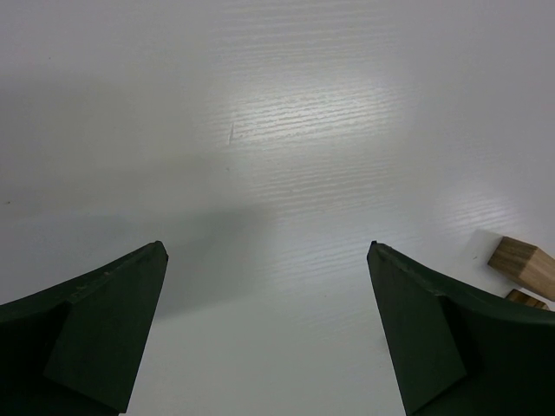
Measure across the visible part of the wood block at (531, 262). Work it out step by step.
True size ≈ 3.3 cm
Edge pixels: (519, 284), (539, 248)
Size in pixels = sqrt((539 - 519)^2 + (284 - 248)^2) = 41 px
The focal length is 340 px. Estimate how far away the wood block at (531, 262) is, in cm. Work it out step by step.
Depth = focal length * true size / size in pixels = 340 * 3.3 / 41 = 27.4 cm
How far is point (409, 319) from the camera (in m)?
0.104
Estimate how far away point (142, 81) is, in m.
0.185
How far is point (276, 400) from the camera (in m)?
0.260
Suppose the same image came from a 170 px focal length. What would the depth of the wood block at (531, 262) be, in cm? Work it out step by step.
Depth = focal length * true size / size in pixels = 170 * 3.3 / 41 = 13.7 cm
